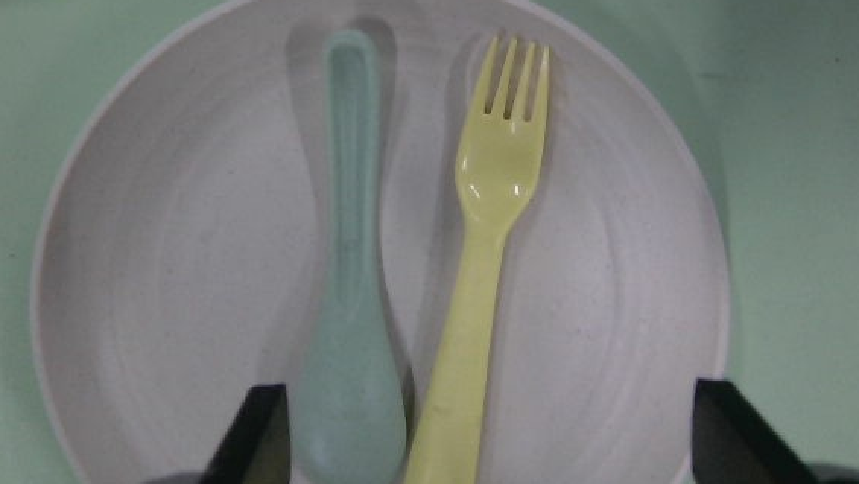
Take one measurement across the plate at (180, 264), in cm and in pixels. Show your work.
Physical span ≈ 18.9 cm
Edges: (40, 238), (721, 243)
Apparent span = √((721 - 40)² + (243 - 238)²) = 681 px
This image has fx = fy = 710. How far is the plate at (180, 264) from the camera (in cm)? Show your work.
Distance = focal length × physical span / apparent span = 710 × 18.9 / 681 = 19.7 cm
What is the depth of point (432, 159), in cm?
21.8
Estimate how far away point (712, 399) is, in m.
0.137
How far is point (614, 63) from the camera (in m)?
0.190
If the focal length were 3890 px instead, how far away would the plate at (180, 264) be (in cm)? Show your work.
Distance = focal length × physical span / apparent span = 3890 × 18.9 / 681 = 108.0 cm
